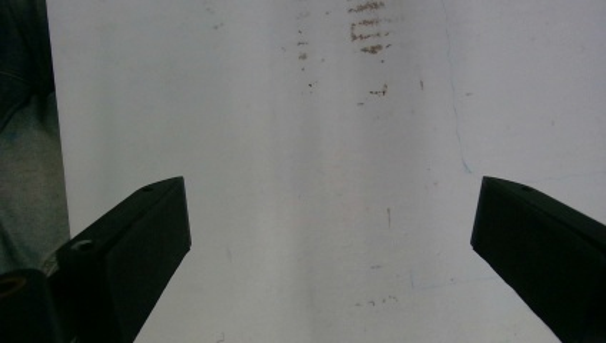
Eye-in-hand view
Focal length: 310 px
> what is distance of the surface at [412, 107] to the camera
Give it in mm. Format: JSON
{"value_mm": 243}
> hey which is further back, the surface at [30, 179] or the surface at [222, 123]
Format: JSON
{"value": "surface at [30, 179]"}
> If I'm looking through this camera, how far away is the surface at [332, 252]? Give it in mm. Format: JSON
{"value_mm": 238}
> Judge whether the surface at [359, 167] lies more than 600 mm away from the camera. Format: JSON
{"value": false}
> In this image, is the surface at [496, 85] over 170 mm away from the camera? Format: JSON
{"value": true}
